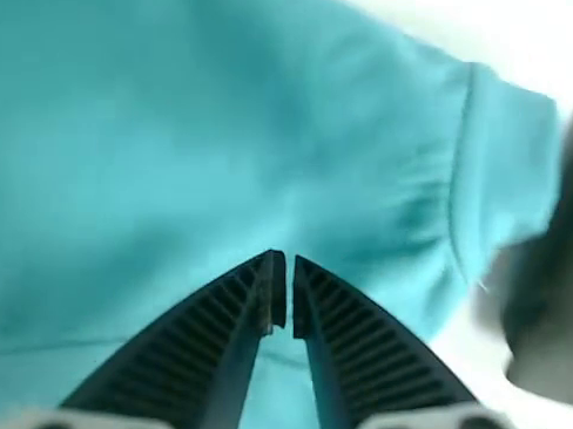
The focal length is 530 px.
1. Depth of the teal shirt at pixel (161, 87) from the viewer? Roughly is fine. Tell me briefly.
Its depth is about 160 millimeters.
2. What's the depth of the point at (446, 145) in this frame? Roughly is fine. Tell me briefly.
164 millimeters or so.
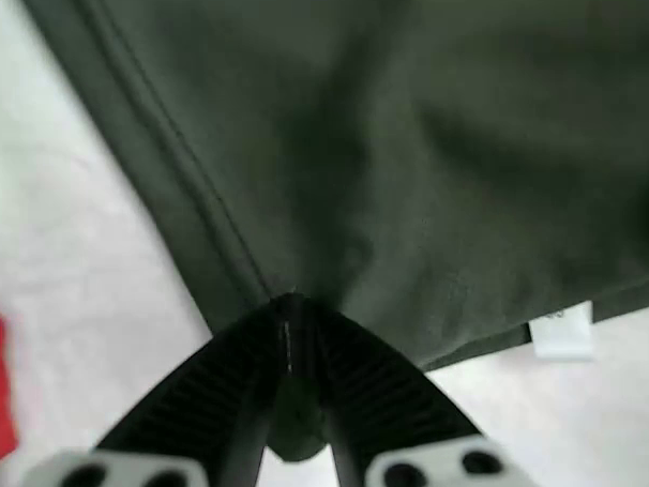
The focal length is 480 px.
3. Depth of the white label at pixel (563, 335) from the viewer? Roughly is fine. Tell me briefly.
Its depth is about 141 millimeters.
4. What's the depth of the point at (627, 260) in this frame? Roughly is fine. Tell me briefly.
130 millimeters or so.
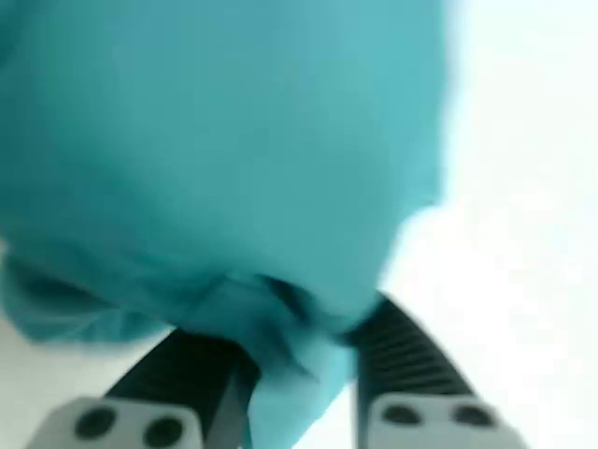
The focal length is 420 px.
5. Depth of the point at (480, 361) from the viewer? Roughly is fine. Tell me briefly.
Its depth is about 170 millimeters.
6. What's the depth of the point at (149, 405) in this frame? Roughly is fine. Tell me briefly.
78 millimeters or so.
